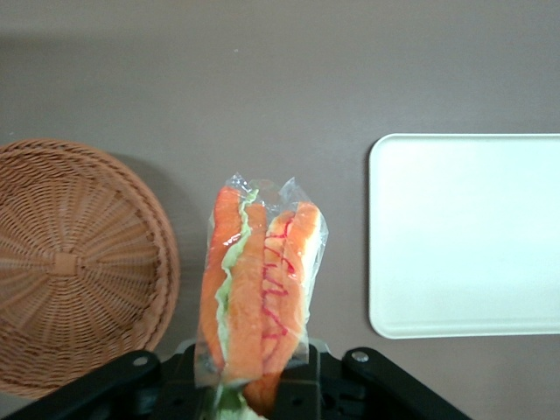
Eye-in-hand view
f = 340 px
the sandwich at <260, 289> to the basket at <61, 271> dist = 39.1 cm
farther from camera (the surface at <398, 221> vs the sandwich at <260, 289>) = The surface at <398, 221>
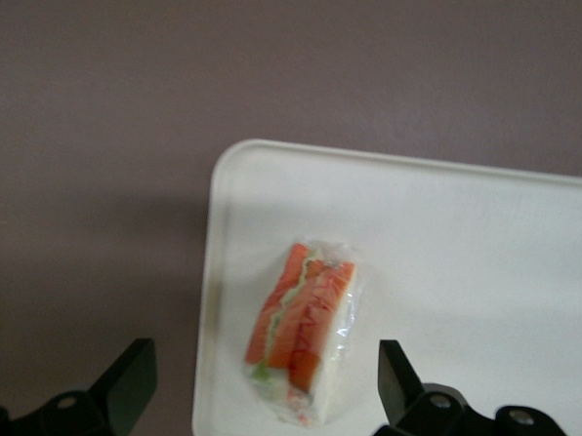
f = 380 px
the surface at <261, 330> to the sandwich at <304, 343> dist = 3.1 cm
farther from camera (the surface at <486, 271> vs the sandwich at <304, 343>) = The surface at <486, 271>
